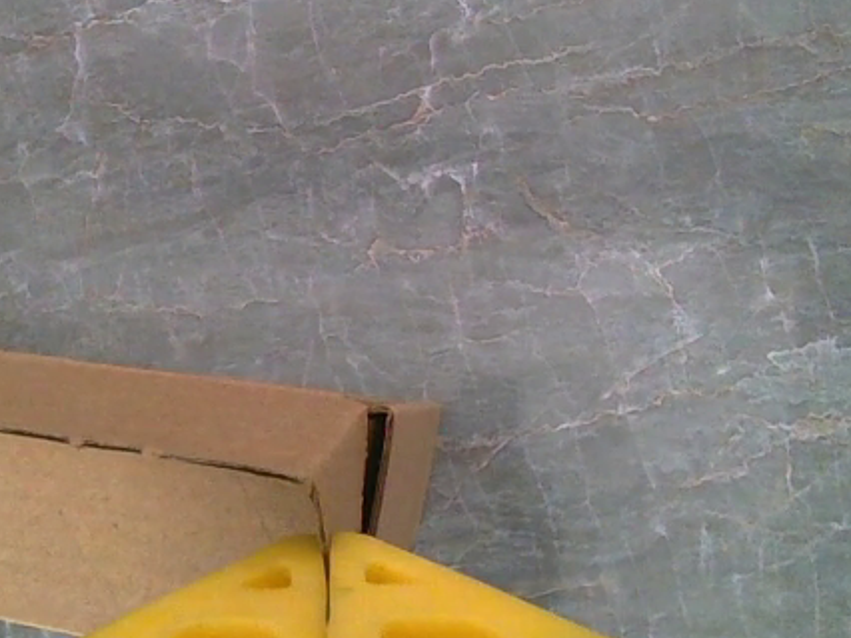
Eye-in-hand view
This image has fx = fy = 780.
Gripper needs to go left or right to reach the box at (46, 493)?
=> Left
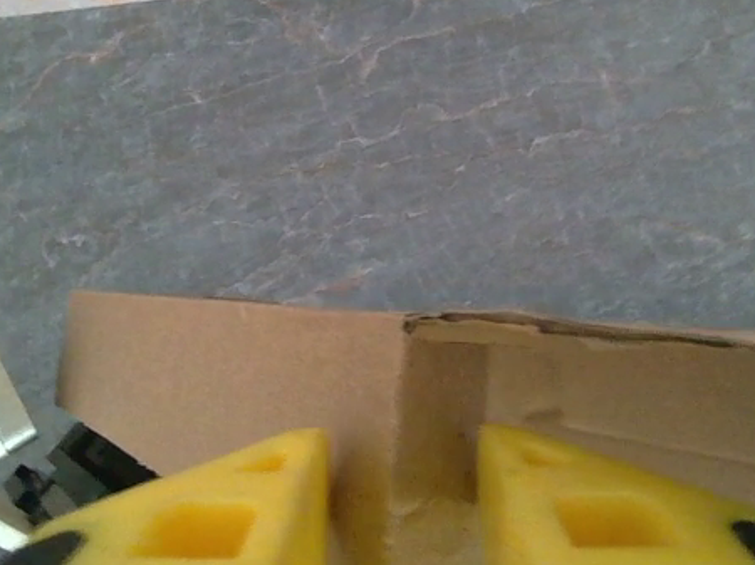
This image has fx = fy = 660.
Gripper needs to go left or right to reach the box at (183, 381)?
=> Left
